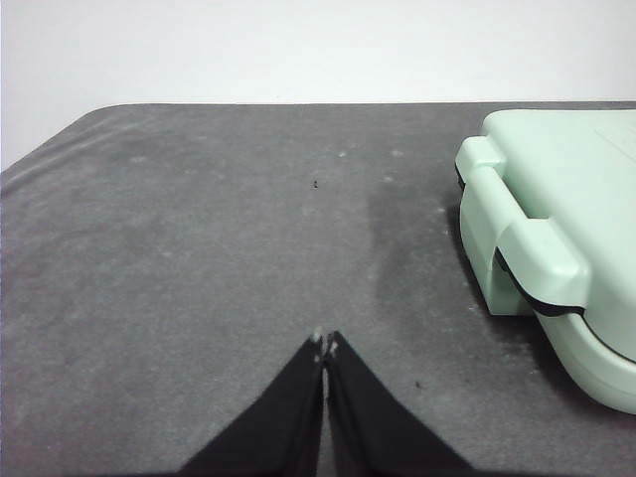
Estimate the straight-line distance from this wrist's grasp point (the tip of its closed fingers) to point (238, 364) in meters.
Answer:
0.16

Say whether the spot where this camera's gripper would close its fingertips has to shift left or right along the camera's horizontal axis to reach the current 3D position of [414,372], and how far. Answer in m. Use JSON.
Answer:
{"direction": "right", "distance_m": 0.050}

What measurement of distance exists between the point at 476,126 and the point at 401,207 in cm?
23.6

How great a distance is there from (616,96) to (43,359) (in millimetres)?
795

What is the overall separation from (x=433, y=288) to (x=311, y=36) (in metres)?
0.47

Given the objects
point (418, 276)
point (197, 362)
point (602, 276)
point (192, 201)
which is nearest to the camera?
point (602, 276)

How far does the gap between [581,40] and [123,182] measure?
25.36 inches

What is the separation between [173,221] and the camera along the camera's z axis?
1.318ft

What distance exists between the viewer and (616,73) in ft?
2.21

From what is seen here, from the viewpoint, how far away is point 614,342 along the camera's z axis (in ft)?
0.67

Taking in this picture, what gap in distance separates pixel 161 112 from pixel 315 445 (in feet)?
2.15

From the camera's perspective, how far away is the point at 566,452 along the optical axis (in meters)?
0.21

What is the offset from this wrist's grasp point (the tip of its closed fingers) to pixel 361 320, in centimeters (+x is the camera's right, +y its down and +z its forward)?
(2.2, 2.3, 16.9)

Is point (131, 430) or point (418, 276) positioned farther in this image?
point (418, 276)

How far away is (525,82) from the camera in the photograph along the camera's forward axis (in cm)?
68.1

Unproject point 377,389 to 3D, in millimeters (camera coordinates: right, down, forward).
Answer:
(10, 30, 89)

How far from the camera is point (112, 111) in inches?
26.76

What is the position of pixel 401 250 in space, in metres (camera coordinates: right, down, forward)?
(0.060, 0.010, 0.356)

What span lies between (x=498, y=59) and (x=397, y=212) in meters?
0.40

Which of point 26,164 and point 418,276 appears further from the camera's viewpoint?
point 26,164

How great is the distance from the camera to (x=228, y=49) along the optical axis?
2.124 ft

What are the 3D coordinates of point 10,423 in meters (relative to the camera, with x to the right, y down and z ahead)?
(-0.164, 0.096, 0.234)

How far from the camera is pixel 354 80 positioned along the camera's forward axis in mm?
674

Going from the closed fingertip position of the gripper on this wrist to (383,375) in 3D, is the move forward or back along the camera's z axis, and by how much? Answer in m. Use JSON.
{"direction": "forward", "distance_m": 0.133}

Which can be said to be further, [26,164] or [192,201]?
[26,164]

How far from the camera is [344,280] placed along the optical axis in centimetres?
32.7

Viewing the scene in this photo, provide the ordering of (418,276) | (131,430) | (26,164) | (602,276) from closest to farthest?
(602,276)
(131,430)
(418,276)
(26,164)
